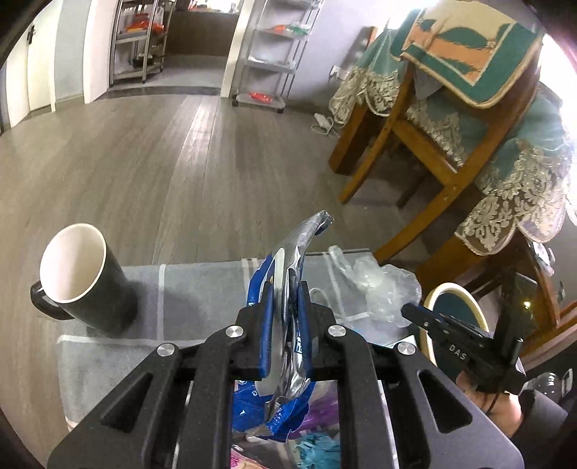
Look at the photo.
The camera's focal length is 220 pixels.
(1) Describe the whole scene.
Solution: A black gripper holds a shiny silver and blue wrapper above a grey striped cloth, with a dark mug lying to the left. On the right is wooden furniture draped in green fabric with lace trim, and part of a hand is visible near the edge. Metal shelves stand at the far end of a wood-look floor.
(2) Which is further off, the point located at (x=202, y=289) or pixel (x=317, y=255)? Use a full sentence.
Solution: Out of the point located at (x=202, y=289) and pixel (x=317, y=255), the one further from the camera is pixel (x=317, y=255).
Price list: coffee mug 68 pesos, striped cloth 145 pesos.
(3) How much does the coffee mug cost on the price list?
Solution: The coffee mug costs 68 pesos.
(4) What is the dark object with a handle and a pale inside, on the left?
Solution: A mug
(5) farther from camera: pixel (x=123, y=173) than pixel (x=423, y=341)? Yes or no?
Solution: yes
